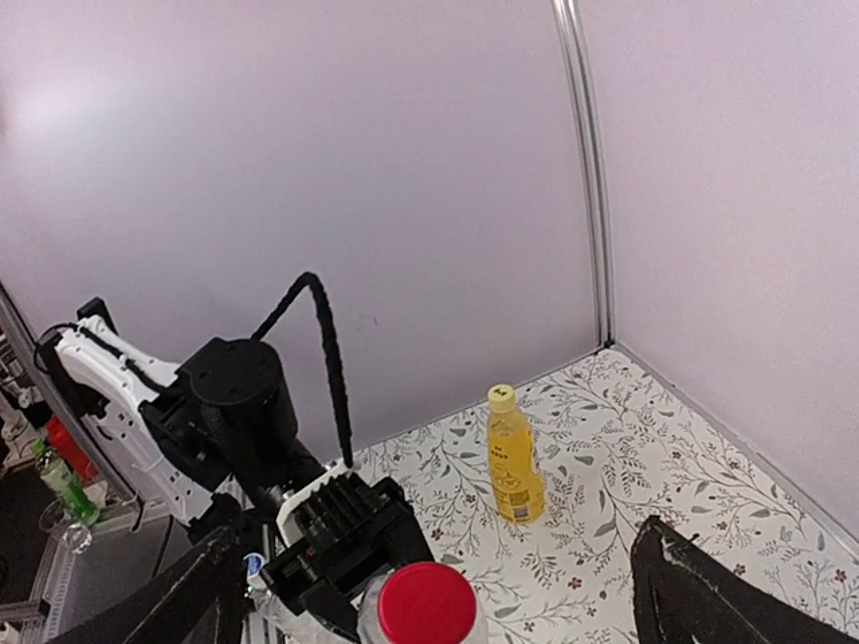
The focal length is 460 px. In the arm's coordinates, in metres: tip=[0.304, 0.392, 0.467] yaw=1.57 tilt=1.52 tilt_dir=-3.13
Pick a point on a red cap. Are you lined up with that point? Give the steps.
Red cap: at (426, 604)
Spot straight below the gripper: (473, 628)
Error right in the image ≈ -0.013 m
Error up in the image ≈ 0.008 m
Image right, in the arm's axes = (cos(yaw), sin(yaw)) = (cos(1.57), sin(1.57)) = (0.001, 1.000)
Image up, in the arm's axes = (-sin(yaw), cos(yaw)) = (-1.000, 0.001)
Move = error right × image right + error up × image up = -0.013 × (0.001, 1.000) + 0.008 × (-1.000, 0.001) = (-0.008, -0.013) m
Goal = tip + move = (0.304, 0.392) + (-0.008, -0.013) = (0.296, 0.379) m
Distance to move = √((-0.008)² + (-0.013)²) = 0.015 m
Lined up (within 0.02 m)? 0.015 < 0.02, so yes
